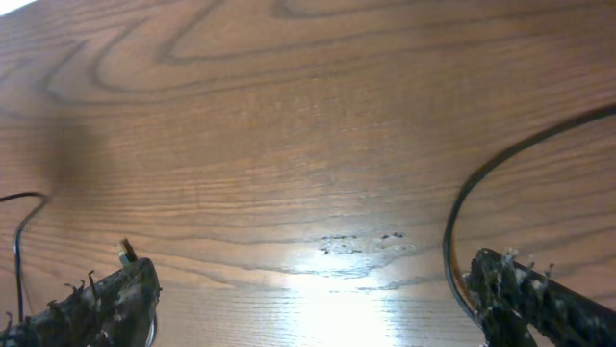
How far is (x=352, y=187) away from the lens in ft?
0.875

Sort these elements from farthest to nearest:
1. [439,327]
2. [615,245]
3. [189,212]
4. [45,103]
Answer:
[45,103]
[189,212]
[439,327]
[615,245]

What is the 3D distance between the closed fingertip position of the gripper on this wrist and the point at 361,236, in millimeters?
181

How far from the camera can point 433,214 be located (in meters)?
0.246

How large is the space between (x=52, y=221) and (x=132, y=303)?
43.6 cm

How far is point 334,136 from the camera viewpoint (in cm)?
26.8

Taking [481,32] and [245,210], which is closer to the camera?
[481,32]

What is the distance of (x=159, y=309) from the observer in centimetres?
35.9

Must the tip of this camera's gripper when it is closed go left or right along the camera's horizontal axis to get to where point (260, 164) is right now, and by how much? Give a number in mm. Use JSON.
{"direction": "left", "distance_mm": 42}

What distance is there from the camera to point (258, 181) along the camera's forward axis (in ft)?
0.975

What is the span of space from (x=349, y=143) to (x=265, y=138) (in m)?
0.080

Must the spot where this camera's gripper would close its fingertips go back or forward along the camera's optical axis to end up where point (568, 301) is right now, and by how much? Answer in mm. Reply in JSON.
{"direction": "back", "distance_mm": 32}

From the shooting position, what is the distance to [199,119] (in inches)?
12.33

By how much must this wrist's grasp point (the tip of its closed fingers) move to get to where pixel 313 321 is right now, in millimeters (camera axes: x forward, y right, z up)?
(198, 8, -105)

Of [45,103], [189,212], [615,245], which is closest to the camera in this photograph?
[615,245]

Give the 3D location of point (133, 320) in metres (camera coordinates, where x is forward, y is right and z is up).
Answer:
(0.084, -0.046, -0.040)

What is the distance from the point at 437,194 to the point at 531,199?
0.063 metres

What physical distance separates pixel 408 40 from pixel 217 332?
33.7 cm

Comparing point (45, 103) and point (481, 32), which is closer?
point (481, 32)

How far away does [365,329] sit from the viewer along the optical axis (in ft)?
0.904

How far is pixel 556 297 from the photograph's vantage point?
0.211 feet

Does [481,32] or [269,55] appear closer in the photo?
[481,32]

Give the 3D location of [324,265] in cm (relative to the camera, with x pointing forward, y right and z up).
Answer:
(28.3, 1.8, -8.4)

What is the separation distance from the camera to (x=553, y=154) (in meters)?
0.216

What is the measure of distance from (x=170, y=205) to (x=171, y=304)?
0.373ft

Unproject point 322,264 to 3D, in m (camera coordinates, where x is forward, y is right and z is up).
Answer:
(0.283, 0.016, -0.084)

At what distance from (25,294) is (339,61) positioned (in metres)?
0.541
